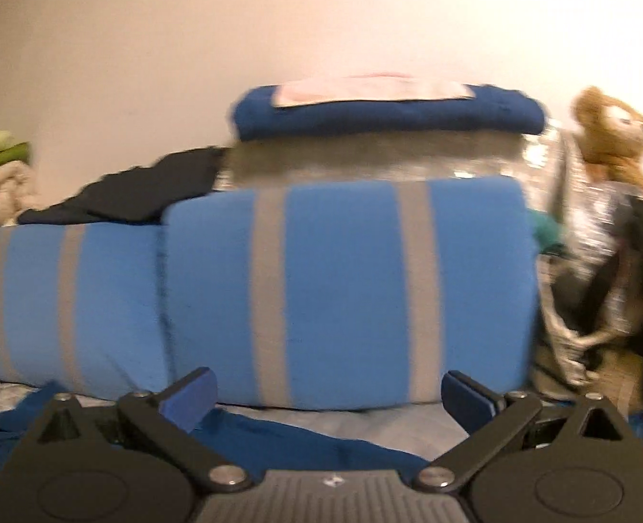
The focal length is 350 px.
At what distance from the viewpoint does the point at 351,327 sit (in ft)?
1.610

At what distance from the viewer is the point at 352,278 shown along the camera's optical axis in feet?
1.618

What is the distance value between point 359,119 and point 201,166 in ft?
0.948

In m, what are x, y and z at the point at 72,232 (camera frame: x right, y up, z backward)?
(-0.460, 0.062, -0.543)

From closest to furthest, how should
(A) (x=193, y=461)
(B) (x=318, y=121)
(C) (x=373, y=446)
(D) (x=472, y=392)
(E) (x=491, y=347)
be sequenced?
(A) (x=193, y=461) < (D) (x=472, y=392) < (C) (x=373, y=446) < (E) (x=491, y=347) < (B) (x=318, y=121)

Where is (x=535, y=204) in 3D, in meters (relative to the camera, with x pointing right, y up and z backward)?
(0.407, 0.115, -0.593)

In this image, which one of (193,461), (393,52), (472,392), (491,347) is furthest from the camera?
(393,52)

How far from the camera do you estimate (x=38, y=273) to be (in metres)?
0.519

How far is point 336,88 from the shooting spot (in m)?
0.546

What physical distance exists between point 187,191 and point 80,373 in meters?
0.383

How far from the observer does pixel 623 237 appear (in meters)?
0.406

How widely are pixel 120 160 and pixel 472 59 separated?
0.931 metres

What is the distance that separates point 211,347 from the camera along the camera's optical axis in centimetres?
51.3

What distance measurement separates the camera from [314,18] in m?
0.717

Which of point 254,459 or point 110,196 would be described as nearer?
point 254,459

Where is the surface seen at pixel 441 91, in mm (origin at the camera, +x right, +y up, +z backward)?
(197, 289, -530)

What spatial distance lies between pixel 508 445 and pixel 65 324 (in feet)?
2.214

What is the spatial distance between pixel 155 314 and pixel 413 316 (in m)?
0.409

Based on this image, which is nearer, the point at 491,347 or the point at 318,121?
the point at 491,347

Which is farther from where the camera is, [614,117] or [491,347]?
[614,117]

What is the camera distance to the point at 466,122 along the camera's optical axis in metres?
0.527

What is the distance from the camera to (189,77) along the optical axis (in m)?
0.771

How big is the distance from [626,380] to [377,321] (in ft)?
1.220
